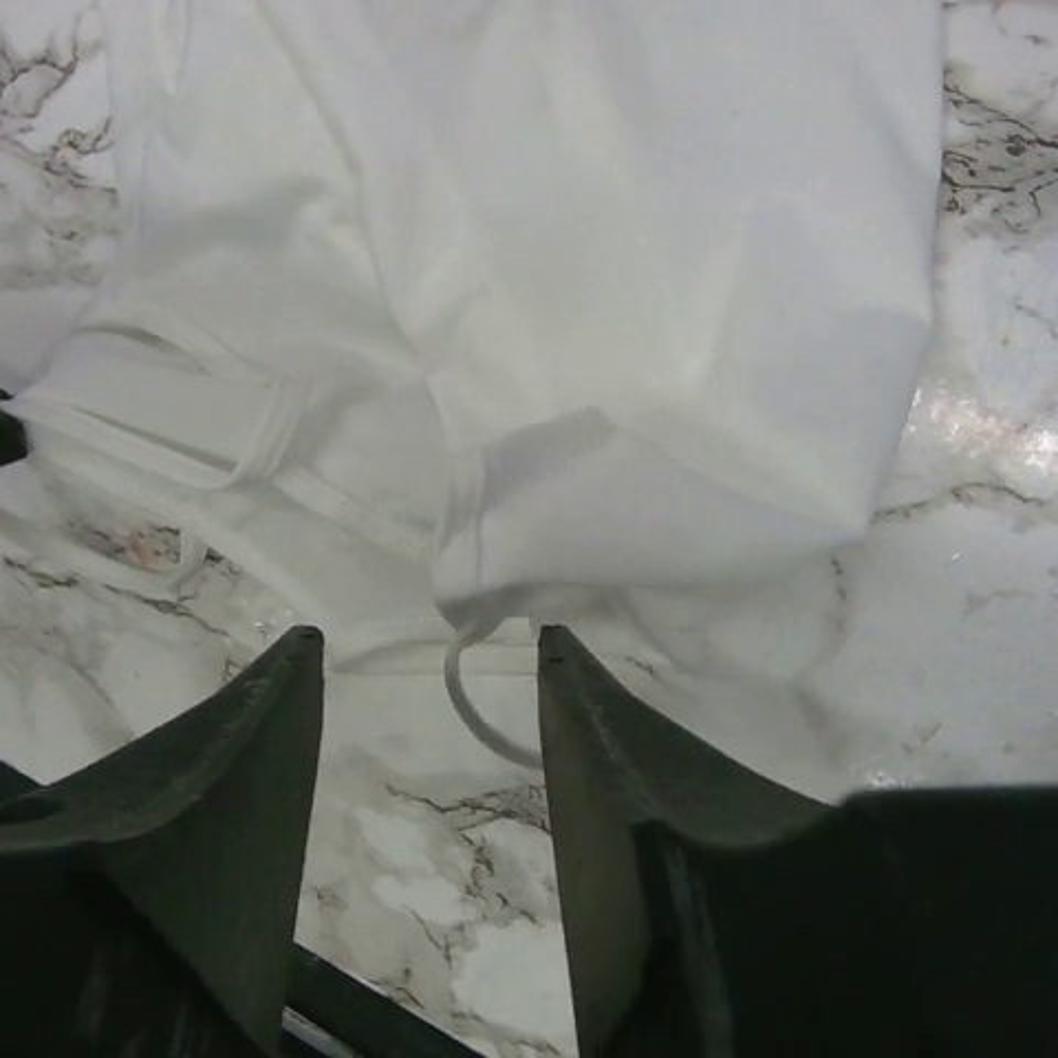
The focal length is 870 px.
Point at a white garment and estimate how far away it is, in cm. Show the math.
Pixel: (519, 307)
Edges: (80, 328), (929, 328)
Span in pixels = 929 - 80 = 849 px
True span ≈ 21.7 cm
Distance = focal length · true span / span in pixels = 870 · 21.7 / 849 = 22.2 cm
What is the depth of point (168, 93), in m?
0.232
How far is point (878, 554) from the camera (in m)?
0.206
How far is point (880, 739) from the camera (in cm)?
20.8
